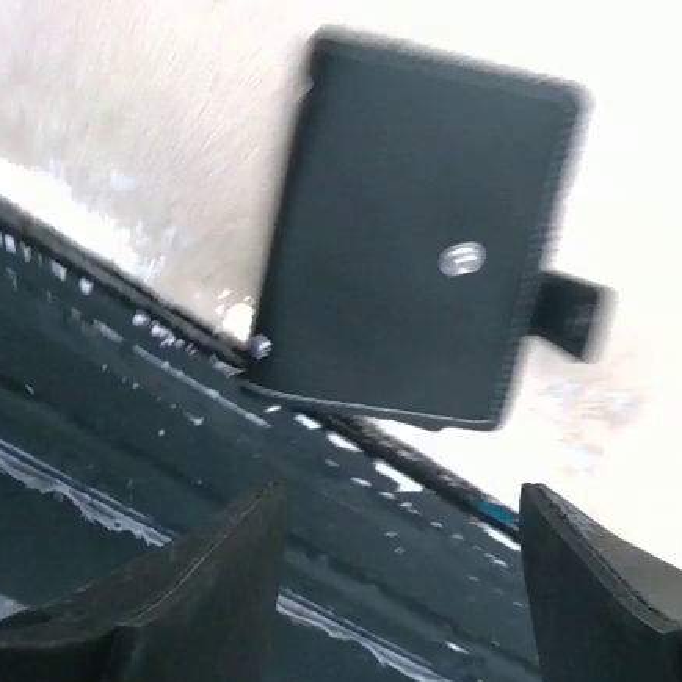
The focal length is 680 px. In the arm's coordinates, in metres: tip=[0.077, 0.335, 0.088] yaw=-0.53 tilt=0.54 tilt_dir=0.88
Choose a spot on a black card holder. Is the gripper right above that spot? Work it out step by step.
Black card holder: pixel (402, 306)
Where the gripper would land: (385, 411)
Gap right in the picture ≈ 0.006 m
Gap up in the picture ≈ 0.034 m
Picture right, in the arm's axes = (cos(yaw), sin(yaw)) = (cos(-0.53), sin(-0.53)) = (0.863, -0.506)
Picture up, in the arm's axes = (-sin(yaw), cos(yaw)) = (0.506, 0.863)
Move = gap right · picture right + gap up · picture up = 0.006 · (0.863, -0.506) + 0.034 · (0.506, 0.863) = (0.022, 0.026) m
Goal = tip + move = (0.077, 0.335) + (0.022, 0.026) = (0.099, 0.361) m
Distance to move = √(0.022² + 0.026²) = 0.034 m
Lined up (within 0.02 m)? 0.034 ≥ 0.02, so no
